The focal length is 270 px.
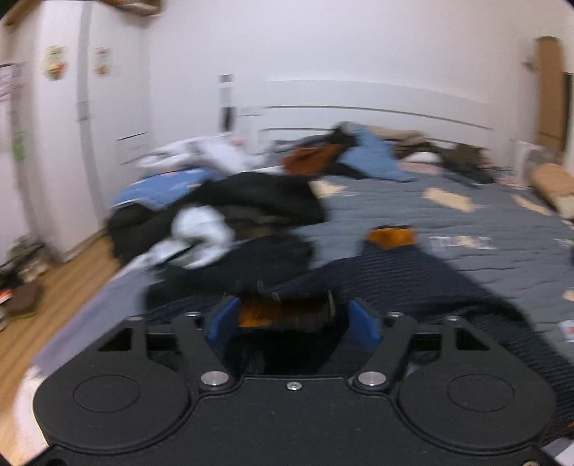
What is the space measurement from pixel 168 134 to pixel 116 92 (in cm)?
64.6

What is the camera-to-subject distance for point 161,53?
5.634 feet

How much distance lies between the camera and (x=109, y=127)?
1565 millimetres

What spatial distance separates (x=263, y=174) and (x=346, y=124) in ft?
3.113

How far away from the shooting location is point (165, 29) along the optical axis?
5.261ft

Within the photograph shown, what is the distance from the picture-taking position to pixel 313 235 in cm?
67.9

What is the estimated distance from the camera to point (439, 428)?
0.039 m

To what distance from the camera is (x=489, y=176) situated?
124.2cm

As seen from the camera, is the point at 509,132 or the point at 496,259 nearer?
the point at 496,259

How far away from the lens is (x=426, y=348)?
0.282 ft

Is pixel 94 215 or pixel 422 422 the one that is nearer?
pixel 422 422

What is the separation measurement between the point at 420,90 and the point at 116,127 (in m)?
2.307

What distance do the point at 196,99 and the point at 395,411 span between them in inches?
92.17

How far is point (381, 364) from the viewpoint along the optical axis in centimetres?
6.7

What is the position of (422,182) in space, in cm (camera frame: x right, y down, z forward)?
(60.6, -24.8, 115.3)

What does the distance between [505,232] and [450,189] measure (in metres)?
0.451

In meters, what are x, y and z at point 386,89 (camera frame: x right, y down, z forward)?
(0.649, -1.027, 1.601)

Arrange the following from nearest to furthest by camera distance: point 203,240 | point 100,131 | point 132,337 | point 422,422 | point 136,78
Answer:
point 422,422, point 132,337, point 203,240, point 100,131, point 136,78

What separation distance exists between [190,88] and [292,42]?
0.908 meters

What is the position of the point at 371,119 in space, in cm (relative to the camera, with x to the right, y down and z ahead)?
(54.4, -81.1, 170.2)

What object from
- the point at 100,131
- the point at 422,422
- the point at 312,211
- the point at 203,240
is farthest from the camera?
the point at 100,131

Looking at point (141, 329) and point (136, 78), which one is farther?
point (136, 78)

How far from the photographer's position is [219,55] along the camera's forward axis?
170.5 cm
